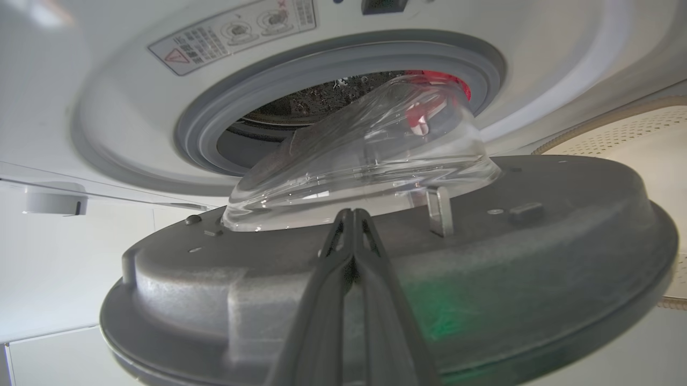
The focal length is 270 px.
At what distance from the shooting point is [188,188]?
0.31 meters

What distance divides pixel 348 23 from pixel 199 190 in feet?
0.92

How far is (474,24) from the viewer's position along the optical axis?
0.406 ft

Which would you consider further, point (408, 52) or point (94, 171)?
point (94, 171)

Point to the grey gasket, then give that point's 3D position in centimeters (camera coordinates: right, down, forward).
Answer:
[349, 56], at (0.4, -8.3, 13.9)

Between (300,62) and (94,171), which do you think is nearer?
(300,62)

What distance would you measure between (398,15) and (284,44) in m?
0.05

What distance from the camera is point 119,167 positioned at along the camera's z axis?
222 mm

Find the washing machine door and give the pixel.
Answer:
[536, 240]

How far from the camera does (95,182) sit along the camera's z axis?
0.765 feet

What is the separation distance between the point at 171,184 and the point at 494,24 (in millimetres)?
316

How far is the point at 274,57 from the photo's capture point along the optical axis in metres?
0.13

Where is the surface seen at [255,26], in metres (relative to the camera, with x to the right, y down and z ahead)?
(-0.037, -0.079, 0.110)

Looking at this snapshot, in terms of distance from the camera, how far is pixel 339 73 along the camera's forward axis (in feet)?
0.49

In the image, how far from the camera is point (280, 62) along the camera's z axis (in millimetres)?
135

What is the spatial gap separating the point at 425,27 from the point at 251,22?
0.259 ft

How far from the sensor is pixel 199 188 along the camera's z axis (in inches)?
12.73

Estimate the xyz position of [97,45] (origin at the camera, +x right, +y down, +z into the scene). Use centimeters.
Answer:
(-9.9, -6.8, 10.2)
